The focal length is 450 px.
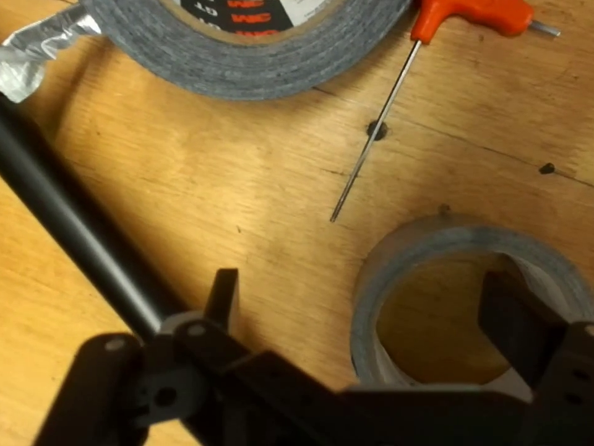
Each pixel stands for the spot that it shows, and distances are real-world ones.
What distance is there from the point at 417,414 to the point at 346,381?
0.503 ft

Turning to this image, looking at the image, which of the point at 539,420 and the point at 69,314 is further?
the point at 69,314

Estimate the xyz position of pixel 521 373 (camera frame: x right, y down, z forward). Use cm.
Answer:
(6.7, 4.5, 13.8)

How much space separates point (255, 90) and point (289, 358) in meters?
0.137

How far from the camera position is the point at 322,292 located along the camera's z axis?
0.232 m

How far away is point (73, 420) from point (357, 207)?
0.165m

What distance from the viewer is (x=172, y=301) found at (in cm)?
20.5

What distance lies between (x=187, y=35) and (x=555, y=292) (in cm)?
16.6

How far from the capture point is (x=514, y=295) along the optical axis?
14.2 cm

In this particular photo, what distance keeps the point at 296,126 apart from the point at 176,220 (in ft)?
0.263

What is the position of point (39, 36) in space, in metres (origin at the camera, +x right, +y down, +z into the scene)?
(-0.115, -0.083, 0.199)

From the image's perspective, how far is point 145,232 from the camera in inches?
9.51

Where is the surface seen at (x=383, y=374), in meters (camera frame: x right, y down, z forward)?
(0.037, 0.064, 0.193)

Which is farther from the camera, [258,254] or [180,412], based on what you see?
[258,254]

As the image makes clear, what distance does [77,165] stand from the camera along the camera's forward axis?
0.796 feet

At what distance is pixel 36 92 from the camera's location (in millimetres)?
242

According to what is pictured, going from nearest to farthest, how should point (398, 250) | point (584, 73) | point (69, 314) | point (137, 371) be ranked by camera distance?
point (137, 371), point (398, 250), point (584, 73), point (69, 314)

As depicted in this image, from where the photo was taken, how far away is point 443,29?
209 mm

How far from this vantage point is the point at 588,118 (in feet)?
0.671

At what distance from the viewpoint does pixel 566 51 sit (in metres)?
0.202

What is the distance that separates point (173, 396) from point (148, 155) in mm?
154

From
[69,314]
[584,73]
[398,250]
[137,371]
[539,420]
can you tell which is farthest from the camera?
[69,314]

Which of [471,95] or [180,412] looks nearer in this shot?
[180,412]
